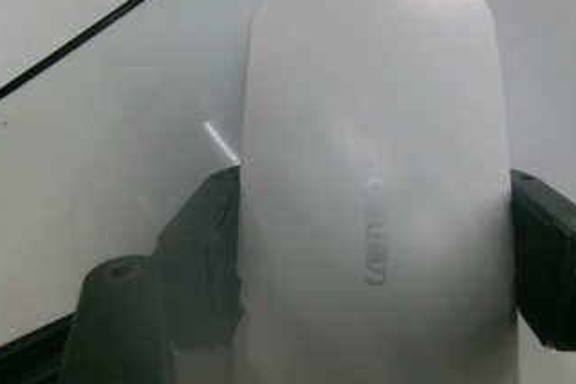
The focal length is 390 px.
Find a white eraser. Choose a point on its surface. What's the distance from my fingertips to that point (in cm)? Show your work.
Where the fingertips would meet: at (362, 190), depth ≈ 11.2 cm
White eraser: at (376, 240), depth ≈ 8.3 cm
Ahead = object depth - fingertip depth = 8.3 - 11.2 = -2.9 cm
Right of the fingertips ≈ 0.1 cm
Down from the fingertips ≈ 0.9 cm
Total distance = sqrt(ahead^2 + right^2 + down^2) = sqrt((-2.9)^2 + 0.1^2 + 0.9^2) = 3.0 cm
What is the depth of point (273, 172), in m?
0.09
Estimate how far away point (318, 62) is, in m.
0.09
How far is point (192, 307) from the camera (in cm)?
6.9
